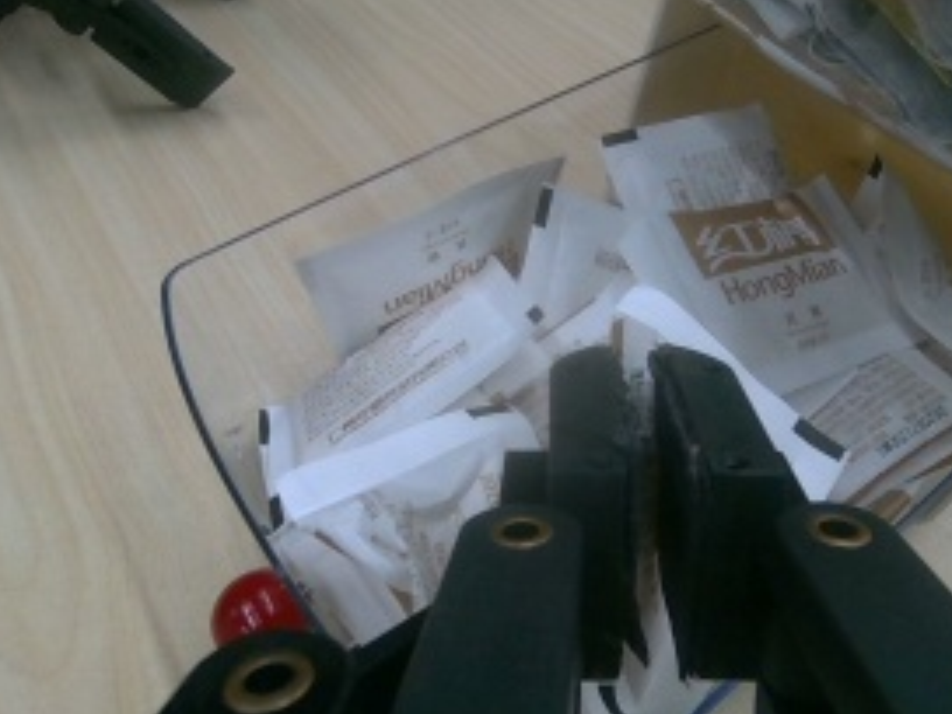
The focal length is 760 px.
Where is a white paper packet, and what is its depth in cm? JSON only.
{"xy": [757, 264], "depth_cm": 17.2}
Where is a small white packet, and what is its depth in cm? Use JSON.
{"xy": [386, 274], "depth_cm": 17.4}
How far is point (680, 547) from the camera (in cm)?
8.3
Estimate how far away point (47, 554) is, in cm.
16.4
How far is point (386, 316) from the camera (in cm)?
18.3
